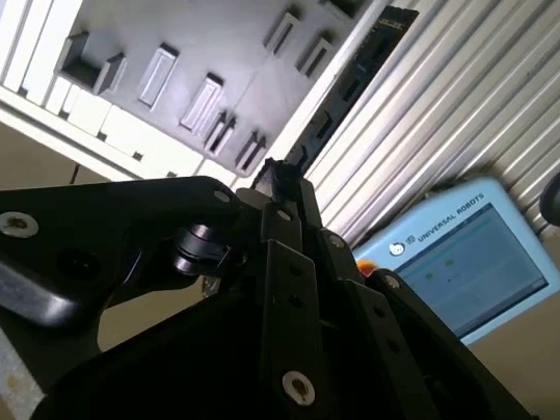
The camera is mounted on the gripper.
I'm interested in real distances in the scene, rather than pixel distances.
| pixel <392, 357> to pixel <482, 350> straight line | 197.3cm |
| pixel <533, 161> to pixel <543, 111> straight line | 5.7cm |
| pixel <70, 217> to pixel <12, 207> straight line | 1.0cm |
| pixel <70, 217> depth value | 7.7cm |
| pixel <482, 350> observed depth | 176.4cm |
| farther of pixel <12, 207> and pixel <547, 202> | Pixel <547, 202> |
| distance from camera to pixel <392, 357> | 7.8cm |
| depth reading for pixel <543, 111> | 42.1cm |
